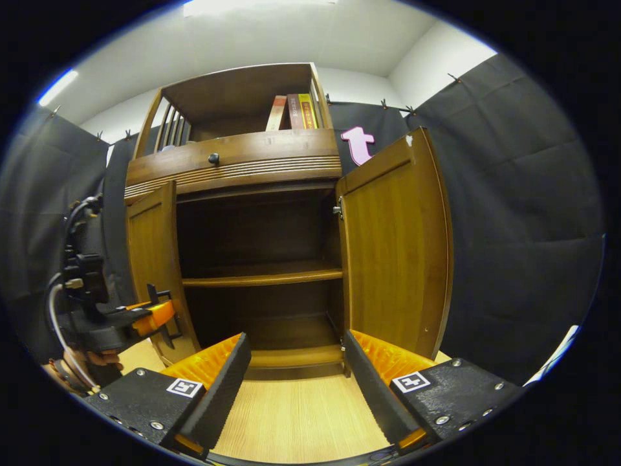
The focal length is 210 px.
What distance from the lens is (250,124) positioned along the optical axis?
82.5 centimetres

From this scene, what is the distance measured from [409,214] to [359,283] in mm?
206

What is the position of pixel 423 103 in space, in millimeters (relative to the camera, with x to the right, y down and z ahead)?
(774, -962, 944)

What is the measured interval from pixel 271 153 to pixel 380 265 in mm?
360

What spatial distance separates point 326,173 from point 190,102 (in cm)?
74.0

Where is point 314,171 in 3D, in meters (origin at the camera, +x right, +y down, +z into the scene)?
(0.010, -0.157, 0.451)

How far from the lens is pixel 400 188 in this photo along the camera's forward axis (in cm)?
24.2

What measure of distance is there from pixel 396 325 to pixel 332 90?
1.504 meters

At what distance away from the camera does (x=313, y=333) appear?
0.650 metres

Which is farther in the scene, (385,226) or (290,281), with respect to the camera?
(290,281)

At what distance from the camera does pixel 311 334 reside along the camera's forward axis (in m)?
0.642

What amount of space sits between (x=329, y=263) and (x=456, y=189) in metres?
0.848

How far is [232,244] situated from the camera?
0.786m

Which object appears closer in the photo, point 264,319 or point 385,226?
point 385,226

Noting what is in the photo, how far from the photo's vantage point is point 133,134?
86.9 centimetres

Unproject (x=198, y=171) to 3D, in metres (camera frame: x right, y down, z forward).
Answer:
(-0.263, -0.169, 0.421)

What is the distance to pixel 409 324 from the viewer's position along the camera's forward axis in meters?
0.228

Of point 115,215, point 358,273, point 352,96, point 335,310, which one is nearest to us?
point 358,273

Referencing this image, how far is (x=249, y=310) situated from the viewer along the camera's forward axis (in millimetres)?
793

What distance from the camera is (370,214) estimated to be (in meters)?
0.331

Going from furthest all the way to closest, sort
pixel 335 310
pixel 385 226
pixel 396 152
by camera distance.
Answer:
pixel 335 310 → pixel 385 226 → pixel 396 152

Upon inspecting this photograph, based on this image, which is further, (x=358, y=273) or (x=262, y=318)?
(x=262, y=318)

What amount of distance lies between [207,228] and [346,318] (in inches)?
25.52
